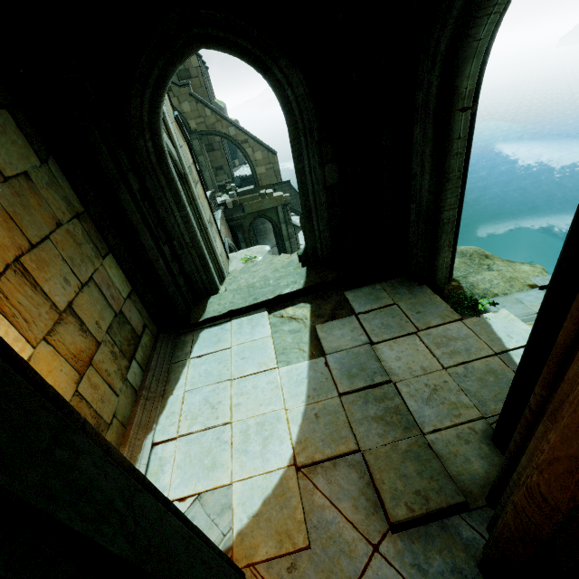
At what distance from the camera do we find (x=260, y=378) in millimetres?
4738

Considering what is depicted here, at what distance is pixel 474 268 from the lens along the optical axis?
6.22 m

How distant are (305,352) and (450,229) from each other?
3.36m

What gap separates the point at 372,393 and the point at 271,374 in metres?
1.61

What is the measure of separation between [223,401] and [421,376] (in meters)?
2.97

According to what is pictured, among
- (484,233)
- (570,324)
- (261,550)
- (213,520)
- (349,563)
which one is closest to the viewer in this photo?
(570,324)

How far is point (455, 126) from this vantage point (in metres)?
4.18

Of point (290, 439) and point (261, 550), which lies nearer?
point (261, 550)

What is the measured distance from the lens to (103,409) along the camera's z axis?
3.78m

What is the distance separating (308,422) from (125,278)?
157 inches

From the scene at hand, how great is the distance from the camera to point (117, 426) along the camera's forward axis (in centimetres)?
396

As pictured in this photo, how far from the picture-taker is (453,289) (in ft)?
18.5

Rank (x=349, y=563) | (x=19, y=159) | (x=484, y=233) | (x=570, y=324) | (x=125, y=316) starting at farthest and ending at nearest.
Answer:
1. (x=484, y=233)
2. (x=125, y=316)
3. (x=19, y=159)
4. (x=349, y=563)
5. (x=570, y=324)

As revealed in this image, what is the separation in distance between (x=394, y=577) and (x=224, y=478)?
79.4 inches

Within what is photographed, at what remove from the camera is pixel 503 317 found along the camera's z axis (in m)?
4.79

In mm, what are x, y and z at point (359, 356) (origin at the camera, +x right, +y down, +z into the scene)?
(1126, 1082, 4648)

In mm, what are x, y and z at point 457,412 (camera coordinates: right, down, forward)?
(2126, 1553, 3668)

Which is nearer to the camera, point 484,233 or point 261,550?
point 261,550

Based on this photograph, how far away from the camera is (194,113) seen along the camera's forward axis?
68.4 feet

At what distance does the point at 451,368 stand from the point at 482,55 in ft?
13.7

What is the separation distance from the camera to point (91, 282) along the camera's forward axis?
4223mm

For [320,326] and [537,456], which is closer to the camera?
[537,456]

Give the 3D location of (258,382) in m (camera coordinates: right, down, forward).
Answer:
(-0.50, 1.50, 4.68)
